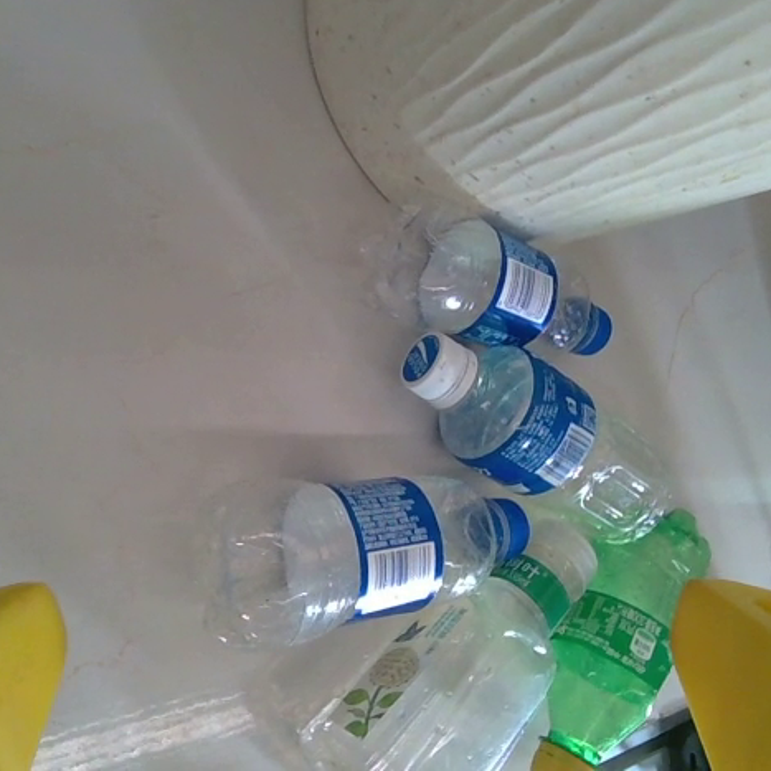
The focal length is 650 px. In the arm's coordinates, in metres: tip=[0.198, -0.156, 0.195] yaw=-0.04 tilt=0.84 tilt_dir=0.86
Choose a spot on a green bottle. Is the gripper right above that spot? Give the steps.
Green bottle: pixel (613, 638)
Spot straight below the gripper: (89, 539)
Offset right in the picture ≈ 0.238 m
Offset up in the picture ≈ -0.058 m
Picture right, in the arm's axes = (cos(yaw), sin(yaw)) = (cos(-0.04), sin(-0.04)) = (0.999, -0.040)
Picture up, in the arm's axes = (-sin(yaw), cos(yaw)) = (0.040, 0.999)
Move = offset right × picture right + offset up × picture up = 0.238 × (0.999, -0.040) + (-0.058) × (0.040, 0.999) = (0.235, -0.067) m
New position = tip + move = (0.198, -0.156) + (0.235, -0.067) = (0.433, -0.223) m
Distance to move = √(0.235² + (-0.067)²) = 0.244 m
Lined up (within 0.02 m)? 0.244 ≥ 0.02, so no
